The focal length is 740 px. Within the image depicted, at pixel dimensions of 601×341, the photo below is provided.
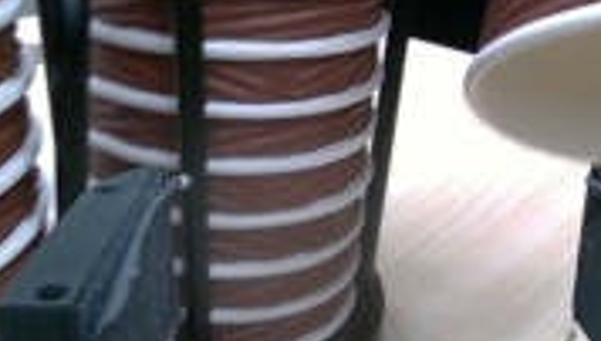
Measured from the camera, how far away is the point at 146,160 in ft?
0.584

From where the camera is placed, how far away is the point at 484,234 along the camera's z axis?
30.5cm

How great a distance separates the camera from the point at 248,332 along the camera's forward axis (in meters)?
0.197

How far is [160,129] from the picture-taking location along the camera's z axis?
175 millimetres

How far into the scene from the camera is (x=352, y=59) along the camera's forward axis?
18.2 centimetres

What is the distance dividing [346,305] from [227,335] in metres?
0.041

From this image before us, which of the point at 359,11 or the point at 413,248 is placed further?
the point at 413,248

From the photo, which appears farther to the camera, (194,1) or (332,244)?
(332,244)

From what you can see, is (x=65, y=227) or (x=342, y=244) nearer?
(x=65, y=227)

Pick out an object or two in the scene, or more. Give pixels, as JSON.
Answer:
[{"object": "black wire holder", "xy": [184, 106]}]

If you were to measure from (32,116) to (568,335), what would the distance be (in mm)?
186

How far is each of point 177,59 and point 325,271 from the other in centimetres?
7.7

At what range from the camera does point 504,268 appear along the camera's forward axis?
0.919 ft

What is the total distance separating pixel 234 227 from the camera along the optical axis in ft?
0.598

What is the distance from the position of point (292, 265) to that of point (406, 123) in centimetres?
23.6

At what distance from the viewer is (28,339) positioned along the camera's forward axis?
0.073m

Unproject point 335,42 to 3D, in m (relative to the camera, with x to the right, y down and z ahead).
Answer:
(0.008, -0.030, 0.173)

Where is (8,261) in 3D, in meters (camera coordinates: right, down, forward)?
(-0.054, 0.017, 0.136)
